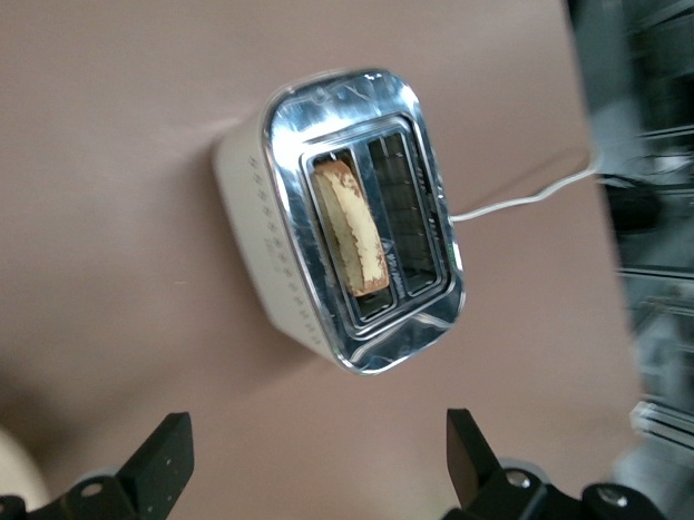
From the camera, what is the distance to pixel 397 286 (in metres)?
0.372

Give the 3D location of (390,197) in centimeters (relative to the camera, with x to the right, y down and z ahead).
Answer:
(4.0, -5.8, 40.3)

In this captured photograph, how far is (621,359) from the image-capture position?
881mm

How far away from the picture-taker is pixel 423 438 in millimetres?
636

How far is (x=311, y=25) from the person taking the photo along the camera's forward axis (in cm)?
50.6

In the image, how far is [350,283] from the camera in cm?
34.7

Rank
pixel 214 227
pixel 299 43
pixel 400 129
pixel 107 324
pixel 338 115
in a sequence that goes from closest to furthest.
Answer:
pixel 338 115 → pixel 400 129 → pixel 107 324 → pixel 214 227 → pixel 299 43

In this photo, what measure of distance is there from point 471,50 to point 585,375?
631 millimetres

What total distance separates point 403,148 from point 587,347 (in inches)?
26.37

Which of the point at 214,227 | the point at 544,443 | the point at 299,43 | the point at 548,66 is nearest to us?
the point at 214,227

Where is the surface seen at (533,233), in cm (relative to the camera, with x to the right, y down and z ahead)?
(31.3, -4.5, 72.1)

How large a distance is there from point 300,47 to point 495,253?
41.5 cm

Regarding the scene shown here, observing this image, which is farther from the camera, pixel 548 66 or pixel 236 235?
pixel 548 66

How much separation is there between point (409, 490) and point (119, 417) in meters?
0.418

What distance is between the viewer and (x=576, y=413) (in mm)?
821

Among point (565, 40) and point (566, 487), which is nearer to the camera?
point (565, 40)

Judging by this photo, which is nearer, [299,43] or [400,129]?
[400,129]

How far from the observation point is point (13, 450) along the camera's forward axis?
15.40 inches

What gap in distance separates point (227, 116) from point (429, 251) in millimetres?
262

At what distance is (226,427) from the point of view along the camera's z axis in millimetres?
490

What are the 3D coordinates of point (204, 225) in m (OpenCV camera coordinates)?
(-0.153, -0.037, 0.463)

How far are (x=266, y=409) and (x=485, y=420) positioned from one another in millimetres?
379

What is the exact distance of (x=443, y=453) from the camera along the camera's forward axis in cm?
65.8
